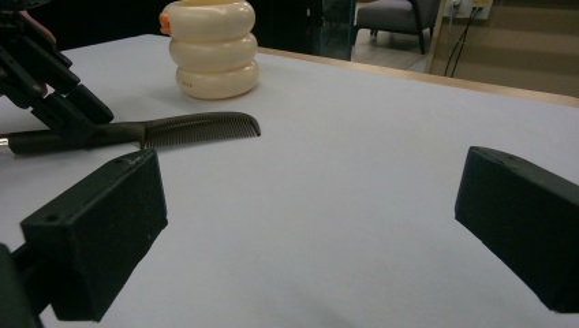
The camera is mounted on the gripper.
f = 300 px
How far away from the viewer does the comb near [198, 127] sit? around 284 mm
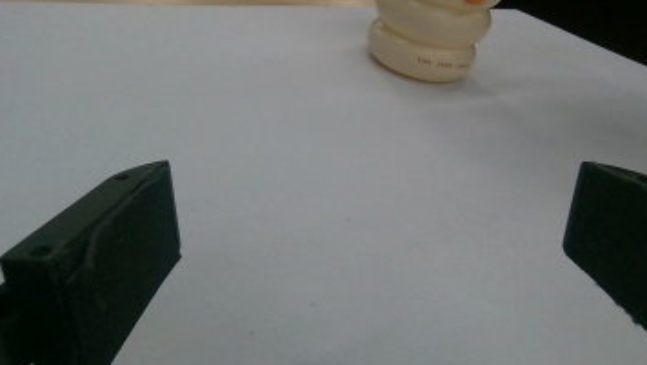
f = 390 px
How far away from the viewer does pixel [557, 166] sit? around 273 mm
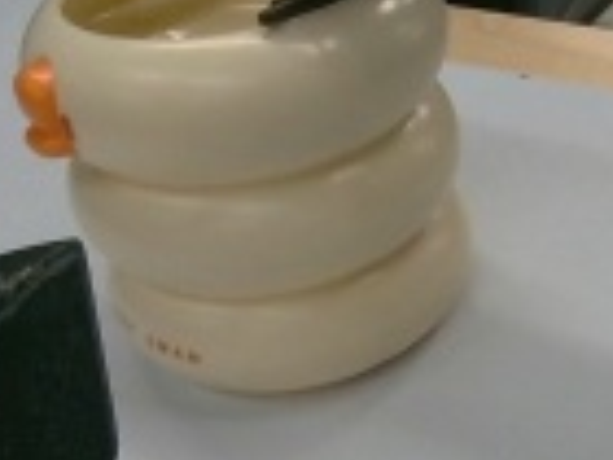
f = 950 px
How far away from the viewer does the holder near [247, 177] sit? around 218 mm
